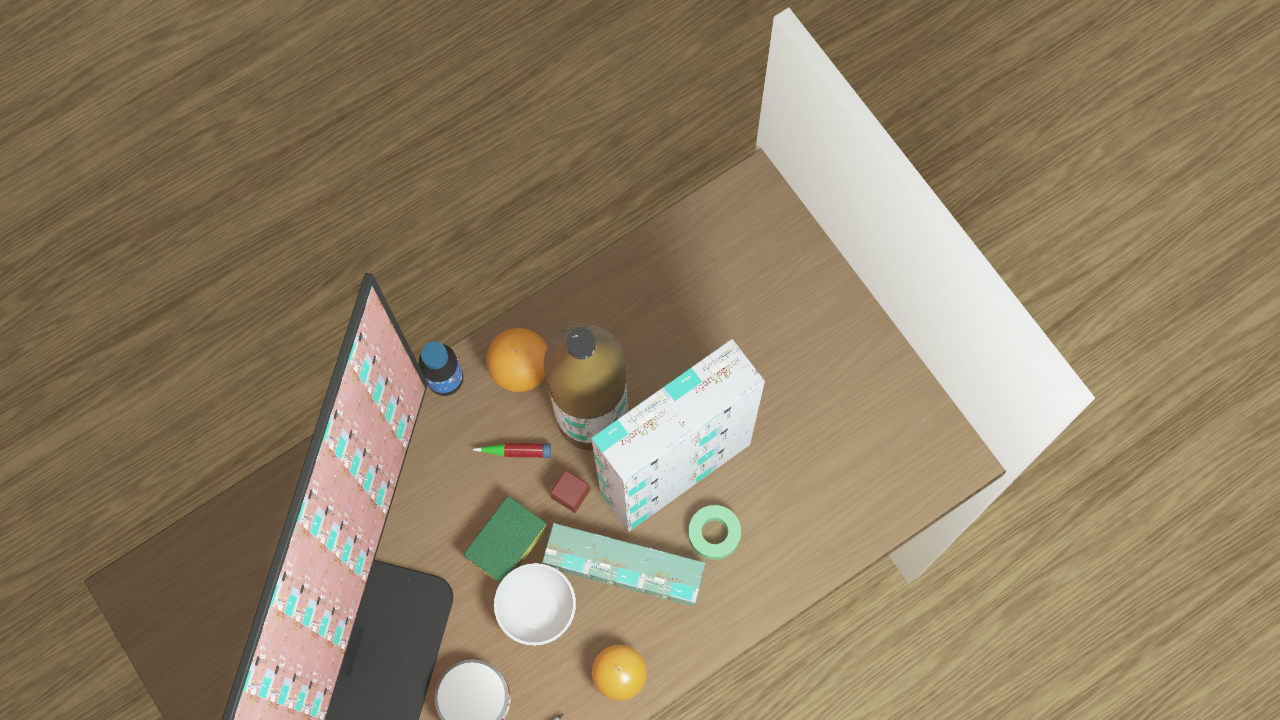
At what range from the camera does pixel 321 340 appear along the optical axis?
293.4 centimetres

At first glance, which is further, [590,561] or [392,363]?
[590,561]

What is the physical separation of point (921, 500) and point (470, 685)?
577 mm

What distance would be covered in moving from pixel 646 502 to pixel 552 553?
0.14 metres

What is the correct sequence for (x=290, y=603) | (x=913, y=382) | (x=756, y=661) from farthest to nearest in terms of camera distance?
(x=756, y=661)
(x=913, y=382)
(x=290, y=603)

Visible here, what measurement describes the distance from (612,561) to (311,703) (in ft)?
1.29

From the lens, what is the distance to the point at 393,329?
167.2 centimetres

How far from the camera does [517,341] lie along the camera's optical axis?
196.8 centimetres

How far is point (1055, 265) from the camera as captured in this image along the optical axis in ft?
9.71

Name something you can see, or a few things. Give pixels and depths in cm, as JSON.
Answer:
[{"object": "box", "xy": [678, 435], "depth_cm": 170.6}, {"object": "bottle", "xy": [441, 368], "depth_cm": 194.0}]

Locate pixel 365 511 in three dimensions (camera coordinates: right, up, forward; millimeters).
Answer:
(-291, -160, 1745)

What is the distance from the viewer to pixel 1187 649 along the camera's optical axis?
276.5 centimetres

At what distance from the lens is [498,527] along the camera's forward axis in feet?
6.38

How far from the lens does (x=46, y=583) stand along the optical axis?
2.82 meters

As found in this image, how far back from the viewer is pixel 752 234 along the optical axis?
2077 millimetres

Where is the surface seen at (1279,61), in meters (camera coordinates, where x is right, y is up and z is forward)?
(1.190, 0.555, 3.066)

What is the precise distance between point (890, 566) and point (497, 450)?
1.05 m

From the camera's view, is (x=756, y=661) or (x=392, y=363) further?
(x=756, y=661)
